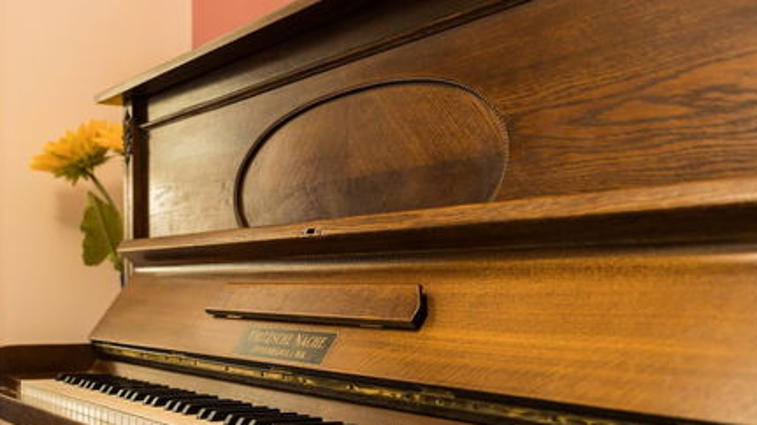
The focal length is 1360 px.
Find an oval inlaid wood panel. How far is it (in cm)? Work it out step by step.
Position in the image: (373, 155)
Edge pixels: (239, 180), (503, 130)
Span in the image = √((503 − 239)² + (180 − 130)²) = 269 px
True span ≈ 40.2 cm
Depth = focal length × true span ÷ span in the image = 1360 × 40.2 ÷ 269 = 203.2 cm
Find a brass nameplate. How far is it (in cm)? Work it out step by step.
Position in the image: (287, 345)
Edge pixels: (239, 343), (331, 346)
Span in the image = √((331 − 239)² + (346 − 343)²) = 92 px
True span ≈ 13.5 cm
Depth = focal length × true span ÷ span in the image = 1360 × 13.5 ÷ 92 = 199.6 cm
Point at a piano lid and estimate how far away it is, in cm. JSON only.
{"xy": [519, 302], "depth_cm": 167.9}
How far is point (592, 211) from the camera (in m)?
1.526
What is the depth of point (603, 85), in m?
1.677
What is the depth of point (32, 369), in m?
2.637
